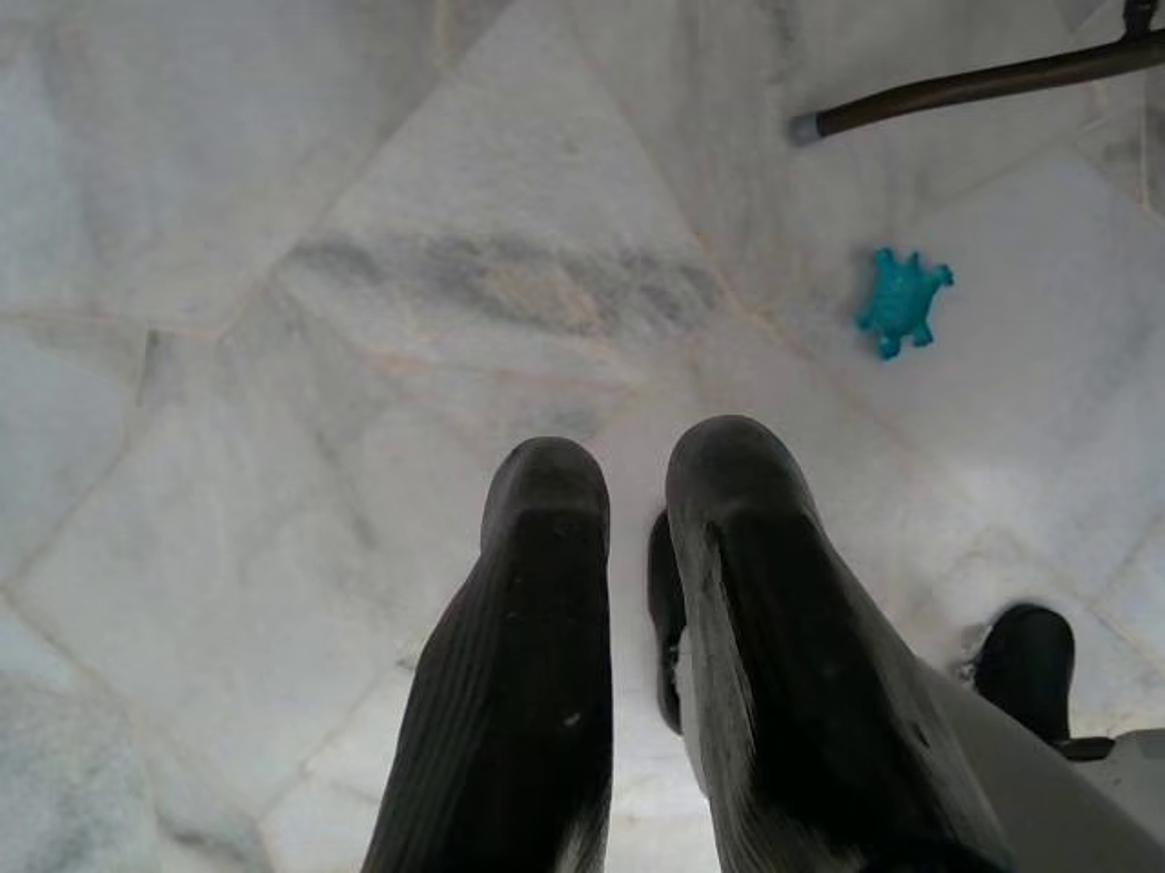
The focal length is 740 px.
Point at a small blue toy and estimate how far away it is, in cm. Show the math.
Location: (896, 310)
Edges: (889, 358), (918, 253)
Size in the image = √((918 − 889)² + (358 − 253)²) = 109 px
Actual size ≈ 9.2 cm
Distance = focal length × actual size / size in the image = 740 × 9.2 / 109 = 62.5 cm
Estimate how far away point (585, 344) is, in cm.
64.8
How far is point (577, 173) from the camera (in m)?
0.651
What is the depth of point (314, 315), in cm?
66.0
